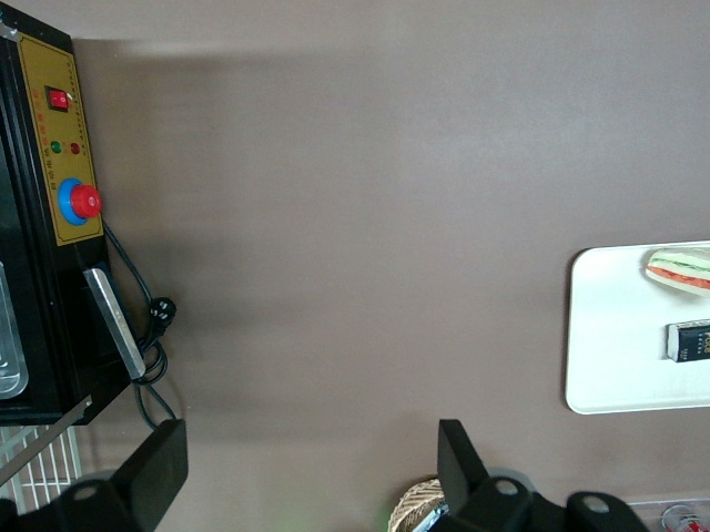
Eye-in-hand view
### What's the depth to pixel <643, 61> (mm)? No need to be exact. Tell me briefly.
Close to 556 mm.

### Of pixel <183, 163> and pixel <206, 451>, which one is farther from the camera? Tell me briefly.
Pixel <206, 451> is farther.

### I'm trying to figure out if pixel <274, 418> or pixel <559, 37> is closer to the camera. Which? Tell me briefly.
Pixel <559, 37> is in front.

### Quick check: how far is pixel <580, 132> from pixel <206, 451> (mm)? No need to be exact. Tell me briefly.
About 714 mm apart.

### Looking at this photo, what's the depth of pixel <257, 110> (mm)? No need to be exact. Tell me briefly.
I'd say 561 mm.

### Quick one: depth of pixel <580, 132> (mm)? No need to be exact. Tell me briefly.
571 mm.

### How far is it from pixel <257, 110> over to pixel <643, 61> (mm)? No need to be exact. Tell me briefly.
Estimated: 506 mm.

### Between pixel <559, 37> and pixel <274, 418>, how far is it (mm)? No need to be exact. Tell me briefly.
It comes to 659 mm.

